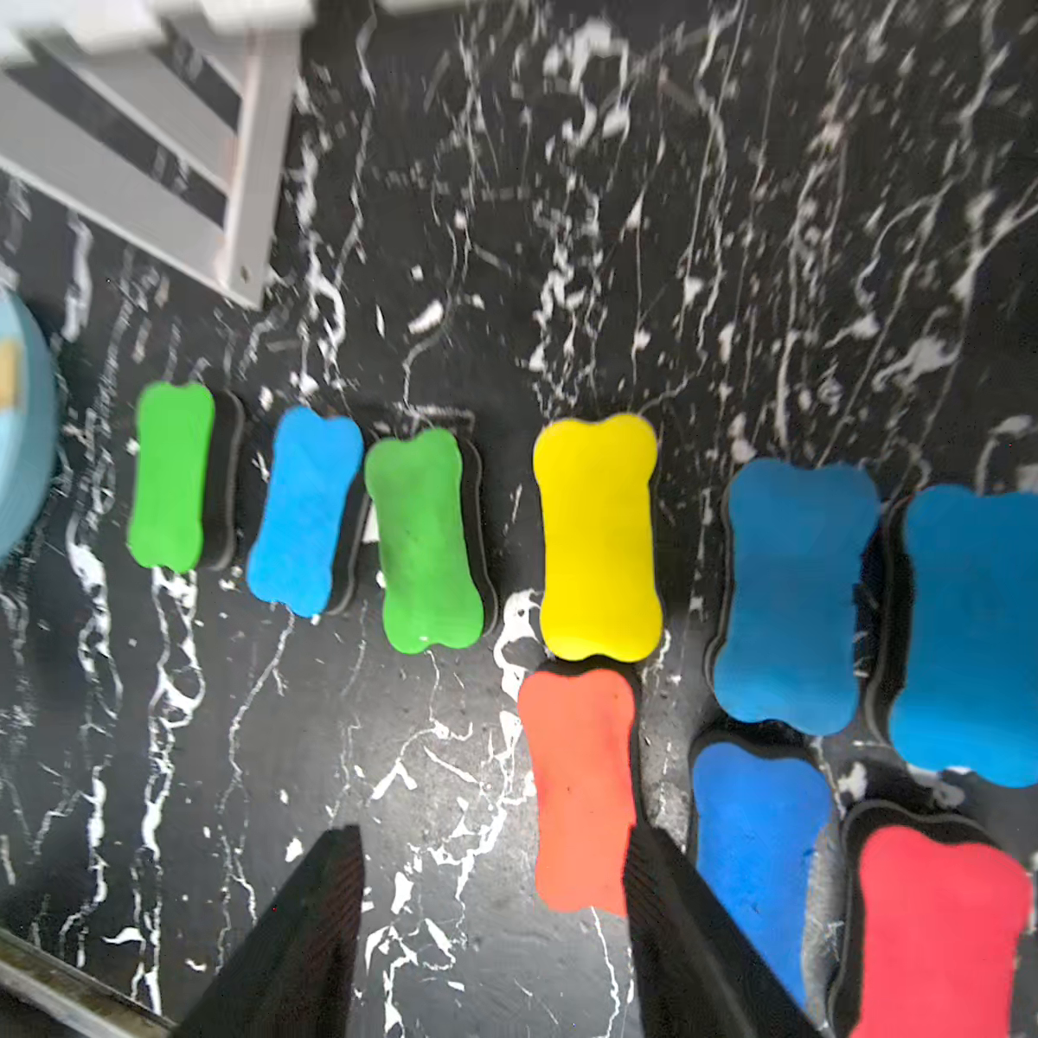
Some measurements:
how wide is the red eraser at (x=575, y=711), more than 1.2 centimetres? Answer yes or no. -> yes
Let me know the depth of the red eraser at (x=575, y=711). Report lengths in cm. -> Its depth is about 18.6 centimetres.
